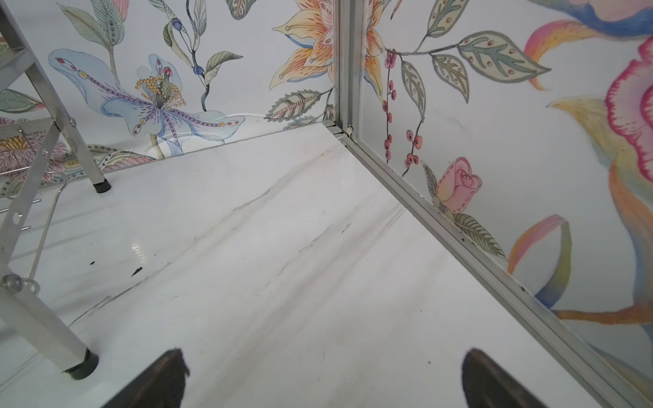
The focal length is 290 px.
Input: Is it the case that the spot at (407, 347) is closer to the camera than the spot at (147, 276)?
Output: Yes
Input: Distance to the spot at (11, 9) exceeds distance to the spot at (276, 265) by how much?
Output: It's 5.4 cm deeper.
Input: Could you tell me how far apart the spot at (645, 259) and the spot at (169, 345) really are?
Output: Best guess: 33.2 cm.
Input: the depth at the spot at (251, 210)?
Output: Maybe 31.3 cm.
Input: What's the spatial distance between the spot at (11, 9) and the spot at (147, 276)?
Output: approx 33.4 cm
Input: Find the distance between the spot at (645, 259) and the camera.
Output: It's roughly 19.7 cm from the lens.
